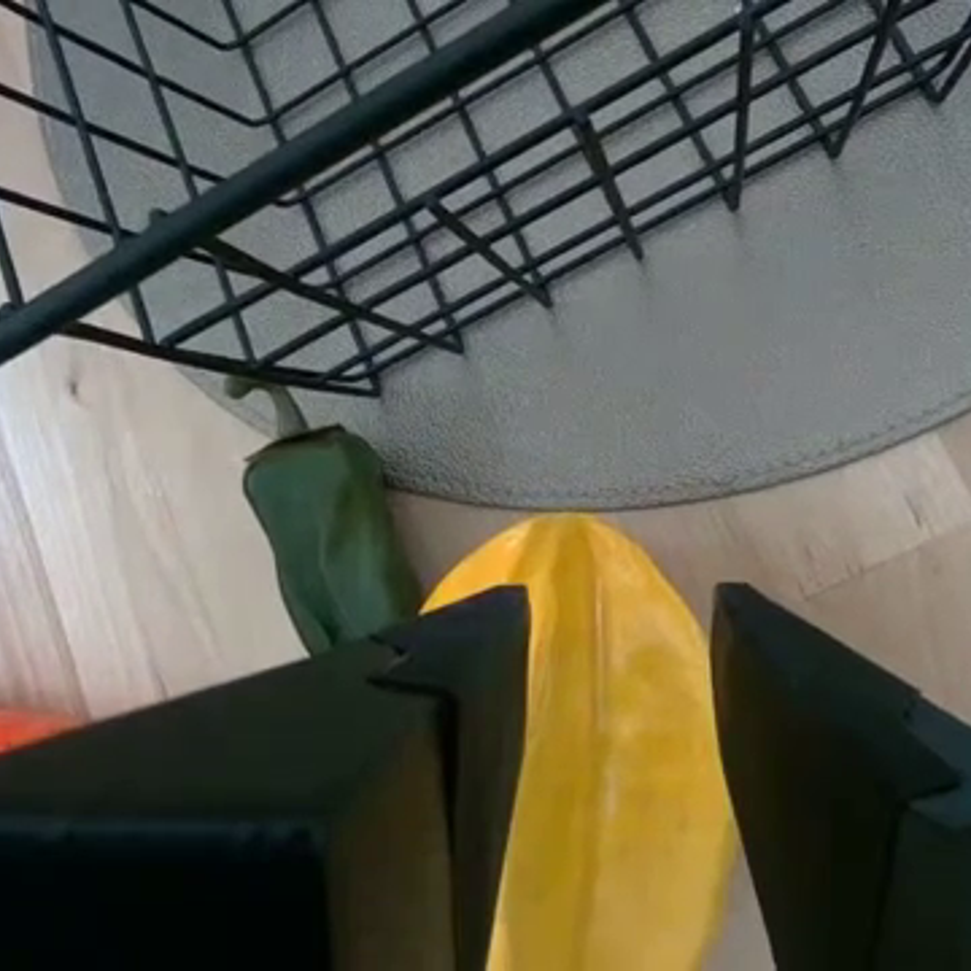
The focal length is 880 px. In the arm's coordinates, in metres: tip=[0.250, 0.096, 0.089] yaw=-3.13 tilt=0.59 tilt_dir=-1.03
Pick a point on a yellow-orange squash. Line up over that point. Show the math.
Yellow-orange squash: at (583, 705)
Spot straight below the gripper: (714, 627)
Offset right in the picture ~ -0.018 m
Offset up in the picture ~ -0.014 m
Picture right, in the arm's axes = (cos(yaw), sin(yaw)) = (cos(-3.13), sin(-3.13)) = (-1.000, -0.012)
Picture up, in the arm's axes = (-sin(yaw), cos(yaw)) = (0.012, -1.000)
Move = offset right * picture right + offset up * picture up = -0.018 * (-1.000, -0.012) + (-0.014) * (0.012, -1.000) = (0.018, 0.014) m
Goal = tip + move = (0.250, 0.096) + (0.018, 0.014) = (0.268, 0.110) m
Distance to move = sqrt(0.018**2 + 0.014**2) = 0.023 m
Lined up before moving (within 0.02 m)? 0.023 >= 0.02, so no
